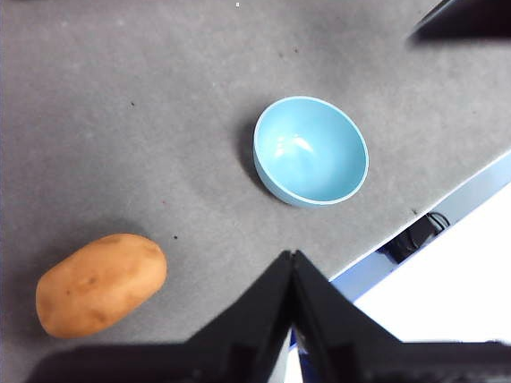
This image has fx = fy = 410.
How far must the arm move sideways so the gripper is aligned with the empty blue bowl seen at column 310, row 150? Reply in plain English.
The left/right displacement of the empty blue bowl seen at column 310, row 150 relative to the tool tip is 2.1 cm to the right.
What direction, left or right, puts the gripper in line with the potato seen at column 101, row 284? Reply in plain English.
To grasp the potato seen at column 101, row 284, the jaws have to slide left.
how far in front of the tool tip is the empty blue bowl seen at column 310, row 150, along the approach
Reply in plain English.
Projected onto the approach axis, the distance from the fingertips to the empty blue bowl seen at column 310, row 150 comes to 33.6 cm.
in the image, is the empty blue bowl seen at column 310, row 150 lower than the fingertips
No.
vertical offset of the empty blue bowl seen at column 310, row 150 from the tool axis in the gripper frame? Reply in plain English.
In the gripper's frame, the vertical correction needed to align with the empty blue bowl seen at column 310, row 150 is 5.6 cm down.
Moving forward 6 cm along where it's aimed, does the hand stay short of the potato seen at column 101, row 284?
yes
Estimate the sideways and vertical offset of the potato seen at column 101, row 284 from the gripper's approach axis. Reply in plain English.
In the end effector's frame, pointing the fingers straight at the potato seen at column 101, row 284 calls for a shift of 13.8 cm to the left and 10.1 cm down.
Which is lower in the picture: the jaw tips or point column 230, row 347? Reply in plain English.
In the picture, point column 230, row 347 appears lower than the jaw tips.
